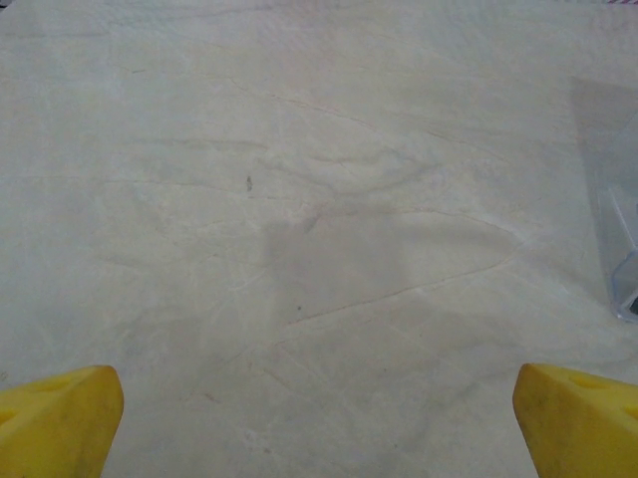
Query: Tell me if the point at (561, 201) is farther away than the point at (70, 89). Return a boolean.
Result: False
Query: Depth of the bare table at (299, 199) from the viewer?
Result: ~20.0 cm.
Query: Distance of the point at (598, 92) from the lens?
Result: ~27.2 cm.
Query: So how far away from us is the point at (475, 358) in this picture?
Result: ~15.3 cm.
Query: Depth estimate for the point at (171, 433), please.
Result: ~13.3 cm.
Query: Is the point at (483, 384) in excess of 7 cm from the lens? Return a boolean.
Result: True
